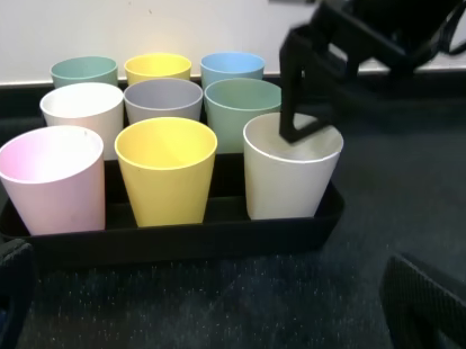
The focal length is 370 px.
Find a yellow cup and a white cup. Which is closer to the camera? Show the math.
Yellow cup: pixel (166, 145), depth ~ 30.1 cm
White cup: pixel (288, 168), depth ~ 25.6 cm
Comparison: 25.6 < 30.1
Answer: white cup
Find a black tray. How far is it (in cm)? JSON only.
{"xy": [231, 235], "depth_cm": 27.5}
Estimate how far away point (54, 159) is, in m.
0.289
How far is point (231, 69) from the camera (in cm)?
44.8
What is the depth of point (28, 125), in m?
0.460
